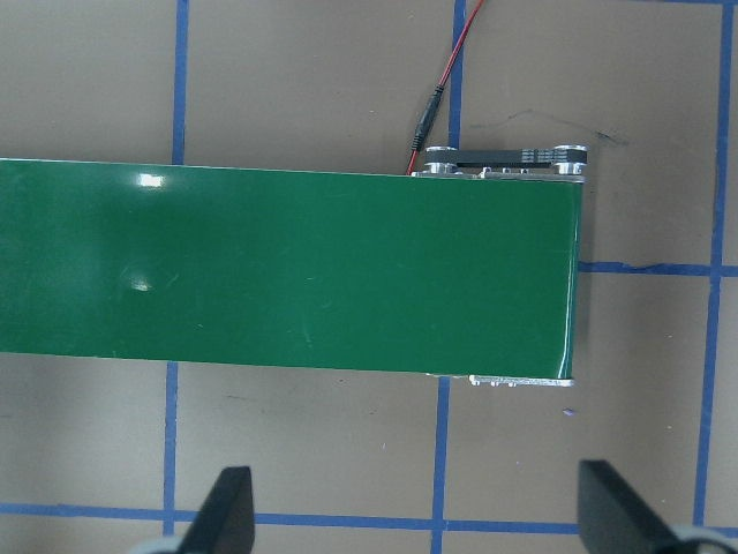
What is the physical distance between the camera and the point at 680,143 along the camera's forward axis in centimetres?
47.1

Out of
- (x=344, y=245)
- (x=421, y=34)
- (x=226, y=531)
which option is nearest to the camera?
(x=226, y=531)

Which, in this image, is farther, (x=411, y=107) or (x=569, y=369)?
(x=411, y=107)

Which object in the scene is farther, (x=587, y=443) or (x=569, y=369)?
(x=587, y=443)

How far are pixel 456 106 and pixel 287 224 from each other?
187mm

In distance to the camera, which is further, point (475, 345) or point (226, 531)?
point (475, 345)

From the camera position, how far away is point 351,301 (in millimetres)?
408

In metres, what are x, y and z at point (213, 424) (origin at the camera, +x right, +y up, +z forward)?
(-0.145, -0.134, 0.483)

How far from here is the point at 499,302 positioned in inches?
16.08

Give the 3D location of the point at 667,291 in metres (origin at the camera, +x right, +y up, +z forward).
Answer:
(0.263, -0.014, 0.478)

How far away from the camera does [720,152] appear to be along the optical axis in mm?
471

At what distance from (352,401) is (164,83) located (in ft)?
1.071

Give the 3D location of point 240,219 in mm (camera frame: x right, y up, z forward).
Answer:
(-101, 43, 406)

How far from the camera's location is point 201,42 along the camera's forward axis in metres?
0.466

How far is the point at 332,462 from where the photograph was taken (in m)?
0.485

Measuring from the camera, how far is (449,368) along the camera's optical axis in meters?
0.409

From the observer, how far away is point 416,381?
48.1 centimetres

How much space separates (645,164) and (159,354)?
0.440m

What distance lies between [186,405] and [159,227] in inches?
6.76

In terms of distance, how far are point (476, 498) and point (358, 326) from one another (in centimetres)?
21.0

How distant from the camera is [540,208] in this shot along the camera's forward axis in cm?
40.6

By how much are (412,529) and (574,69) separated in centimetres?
43.7

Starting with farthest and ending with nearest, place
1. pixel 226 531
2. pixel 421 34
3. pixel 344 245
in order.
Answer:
pixel 421 34 > pixel 344 245 > pixel 226 531
